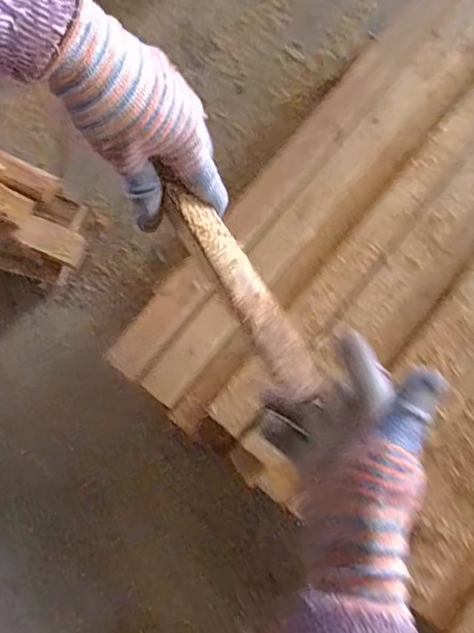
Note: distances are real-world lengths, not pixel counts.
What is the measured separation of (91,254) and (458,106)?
15.60 inches

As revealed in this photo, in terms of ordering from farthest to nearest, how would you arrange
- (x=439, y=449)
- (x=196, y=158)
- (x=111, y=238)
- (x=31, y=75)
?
(x=111, y=238) > (x=439, y=449) > (x=196, y=158) > (x=31, y=75)

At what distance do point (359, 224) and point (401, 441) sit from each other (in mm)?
263

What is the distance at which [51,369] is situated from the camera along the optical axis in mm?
553

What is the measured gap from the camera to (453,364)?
49.6 cm

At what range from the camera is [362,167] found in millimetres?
526

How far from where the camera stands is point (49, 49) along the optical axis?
25.7 centimetres

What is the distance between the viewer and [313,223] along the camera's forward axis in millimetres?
516

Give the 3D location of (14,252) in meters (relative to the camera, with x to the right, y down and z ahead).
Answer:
(-0.222, -0.064, 0.523)

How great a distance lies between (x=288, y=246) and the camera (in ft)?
1.665

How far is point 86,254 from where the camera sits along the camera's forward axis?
54.1cm

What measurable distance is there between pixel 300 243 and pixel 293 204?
0.127 ft

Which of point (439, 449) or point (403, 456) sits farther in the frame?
point (439, 449)

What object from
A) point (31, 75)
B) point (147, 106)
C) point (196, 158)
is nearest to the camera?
point (31, 75)

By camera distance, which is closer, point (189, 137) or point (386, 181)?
point (189, 137)

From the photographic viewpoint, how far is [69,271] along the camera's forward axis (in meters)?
0.540

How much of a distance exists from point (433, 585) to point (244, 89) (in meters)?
0.520

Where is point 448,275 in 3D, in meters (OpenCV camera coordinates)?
(0.197, -0.039, 0.513)

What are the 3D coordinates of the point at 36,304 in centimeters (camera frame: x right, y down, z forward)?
(-20.7, -1.2, 54.3)

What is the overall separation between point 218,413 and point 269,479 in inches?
2.87

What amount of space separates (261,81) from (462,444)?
0.427m

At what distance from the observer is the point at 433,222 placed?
0.519 meters

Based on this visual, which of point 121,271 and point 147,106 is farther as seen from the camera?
point 121,271
